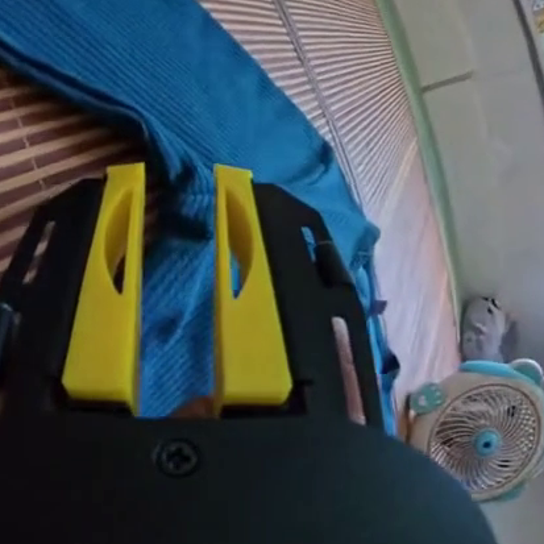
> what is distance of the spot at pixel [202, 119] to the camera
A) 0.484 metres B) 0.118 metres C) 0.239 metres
C
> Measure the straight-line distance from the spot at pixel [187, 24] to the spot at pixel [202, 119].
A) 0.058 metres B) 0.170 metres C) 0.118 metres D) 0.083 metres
D
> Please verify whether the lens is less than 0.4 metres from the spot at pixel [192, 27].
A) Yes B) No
A
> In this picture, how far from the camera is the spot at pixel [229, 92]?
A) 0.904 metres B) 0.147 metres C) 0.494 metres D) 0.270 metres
D
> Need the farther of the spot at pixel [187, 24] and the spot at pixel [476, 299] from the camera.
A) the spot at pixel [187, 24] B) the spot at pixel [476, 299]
B
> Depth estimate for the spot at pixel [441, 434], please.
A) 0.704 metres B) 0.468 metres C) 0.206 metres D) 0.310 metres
A
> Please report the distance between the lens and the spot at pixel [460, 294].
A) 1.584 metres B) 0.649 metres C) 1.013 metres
A
